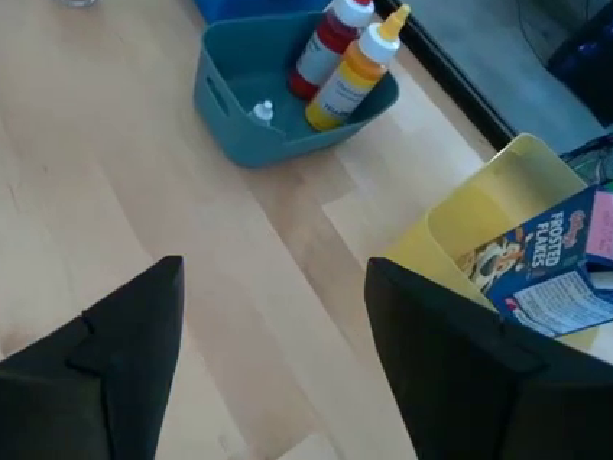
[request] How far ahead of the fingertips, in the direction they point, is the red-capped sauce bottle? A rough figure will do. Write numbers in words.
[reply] Twenty-eight centimetres
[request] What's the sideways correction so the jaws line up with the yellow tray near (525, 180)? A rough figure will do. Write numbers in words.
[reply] Twenty-four centimetres right
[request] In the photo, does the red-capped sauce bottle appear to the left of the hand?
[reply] No
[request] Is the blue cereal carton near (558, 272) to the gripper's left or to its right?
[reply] Right
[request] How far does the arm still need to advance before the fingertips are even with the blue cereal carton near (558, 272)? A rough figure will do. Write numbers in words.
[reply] Thirteen centimetres
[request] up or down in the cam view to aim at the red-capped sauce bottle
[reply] Up
